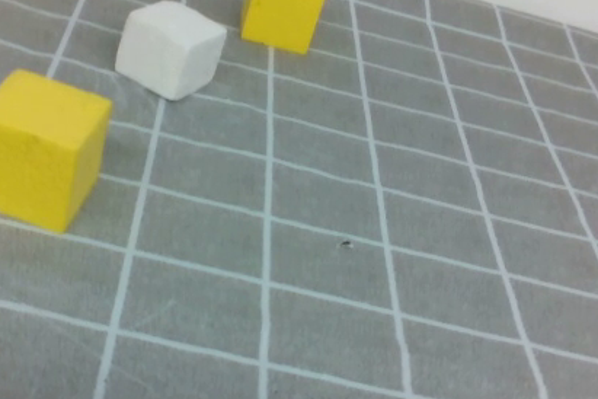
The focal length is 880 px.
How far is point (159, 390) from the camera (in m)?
0.257
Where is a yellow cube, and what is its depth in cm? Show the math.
Pixel: (37, 149)
Edge pixels: (11, 216), (57, 81)
Size in the image = √((57 - 11)² + (216 - 81)²) = 143 px
True size ≈ 4.8 cm
Depth = focal length · true size / size in the image = 880 · 4.8 / 143 = 29.5 cm
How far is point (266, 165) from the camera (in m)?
0.364
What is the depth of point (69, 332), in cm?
26.5
